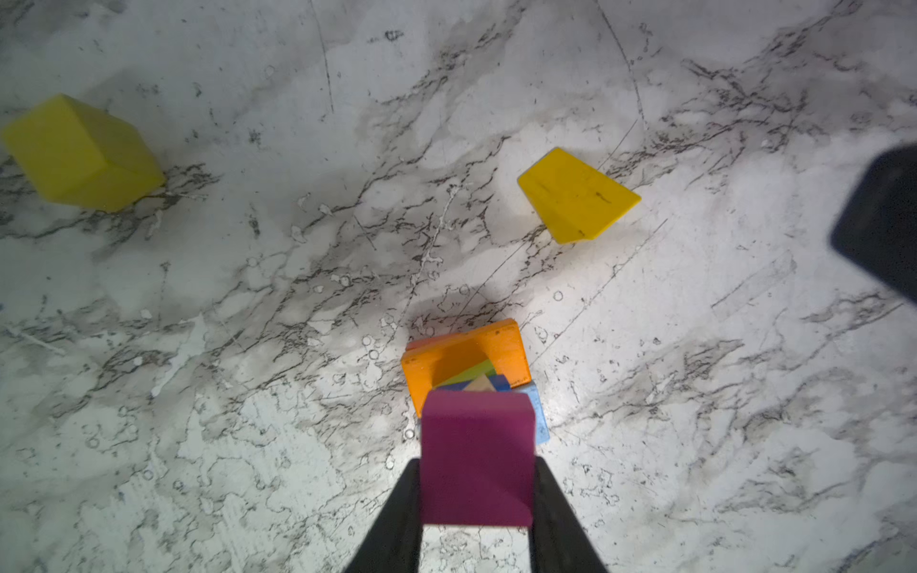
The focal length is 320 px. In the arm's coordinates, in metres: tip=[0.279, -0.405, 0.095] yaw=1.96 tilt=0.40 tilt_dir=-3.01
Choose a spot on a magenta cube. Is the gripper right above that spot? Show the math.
Magenta cube: at (476, 461)
Spot straight below the gripper: (468, 480)
Gap right in the picture ≈ 0.001 m
Gap up in the picture ≈ 0.011 m
Picture right, in the arm's axes = (cos(yaw), sin(yaw)) = (cos(1.96), sin(1.96)) = (-0.379, 0.925)
Picture up, in the arm's axes = (-sin(yaw), cos(yaw)) = (-0.925, -0.379)
Move = gap right × picture right + gap up × picture up = 0.001 × (-0.379, 0.925) + 0.011 × (-0.925, -0.379) = (-0.011, -0.003) m
New position = tip + move = (0.279, -0.405) + (-0.011, -0.003) = (0.268, -0.408) m
Length of the move = √((-0.011)² + (-0.003)²) = 0.011 m
Lined up (within 0.02 m)? 0.011 < 0.02, so yes
